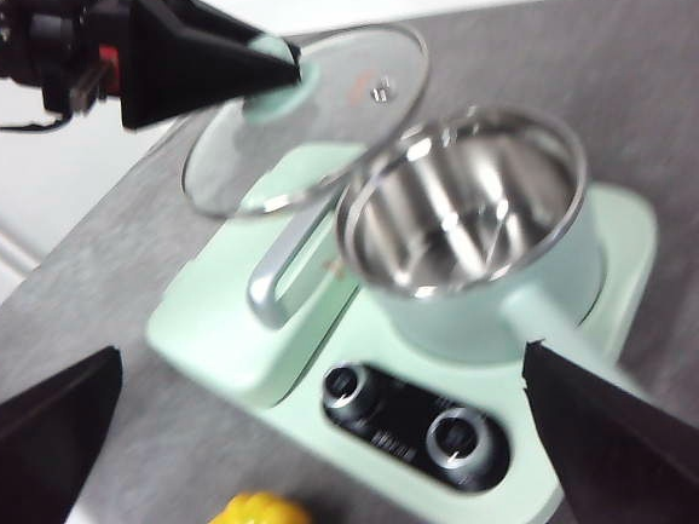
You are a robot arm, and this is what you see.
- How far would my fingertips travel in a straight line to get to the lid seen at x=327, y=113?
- Roughly 0.185 metres.
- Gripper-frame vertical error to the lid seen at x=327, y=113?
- 0.027 metres up.
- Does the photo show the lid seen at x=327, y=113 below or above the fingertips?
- Above.
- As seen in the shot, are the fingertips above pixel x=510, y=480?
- Yes.
